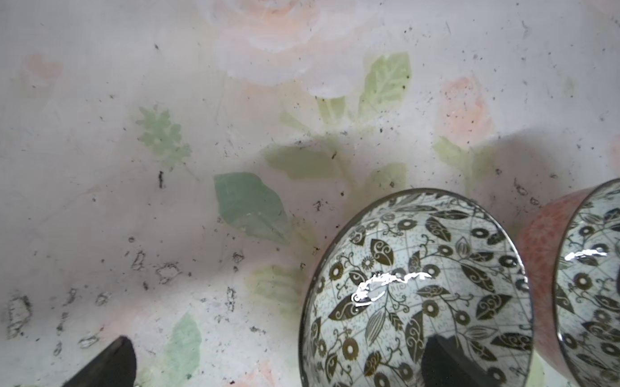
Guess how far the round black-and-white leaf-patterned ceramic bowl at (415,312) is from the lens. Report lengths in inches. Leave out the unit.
7.3
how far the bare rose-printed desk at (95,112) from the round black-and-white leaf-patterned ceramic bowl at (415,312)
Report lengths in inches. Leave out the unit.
8.1
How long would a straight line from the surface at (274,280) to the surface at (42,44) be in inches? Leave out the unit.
6.7
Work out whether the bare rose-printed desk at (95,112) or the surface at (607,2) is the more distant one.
surface at (607,2)
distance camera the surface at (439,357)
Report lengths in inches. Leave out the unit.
3.8
